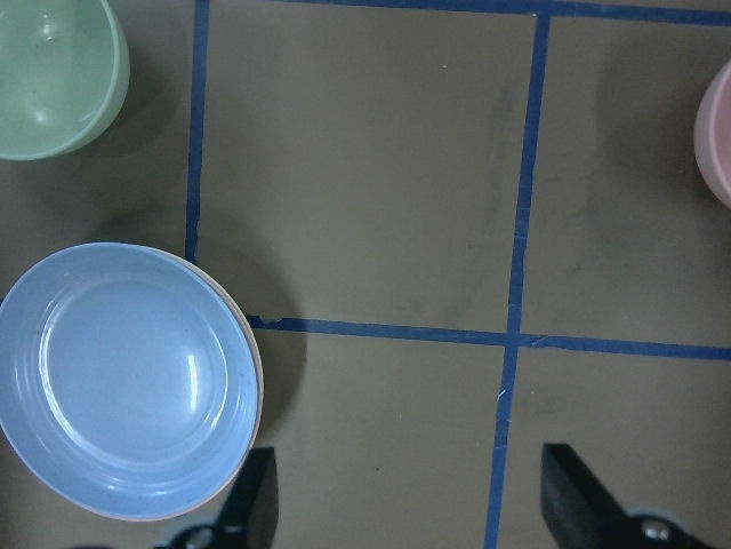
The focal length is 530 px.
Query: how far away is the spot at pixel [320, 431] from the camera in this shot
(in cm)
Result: 41.0 centimeters
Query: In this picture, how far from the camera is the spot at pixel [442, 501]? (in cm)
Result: 41.2 centimeters
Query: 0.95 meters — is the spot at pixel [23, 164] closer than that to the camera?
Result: yes
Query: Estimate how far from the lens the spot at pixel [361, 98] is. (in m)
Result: 0.383 meters
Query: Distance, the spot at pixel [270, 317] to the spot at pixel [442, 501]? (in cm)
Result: 19.5 centimeters
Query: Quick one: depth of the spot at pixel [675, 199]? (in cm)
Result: 38.2 centimeters
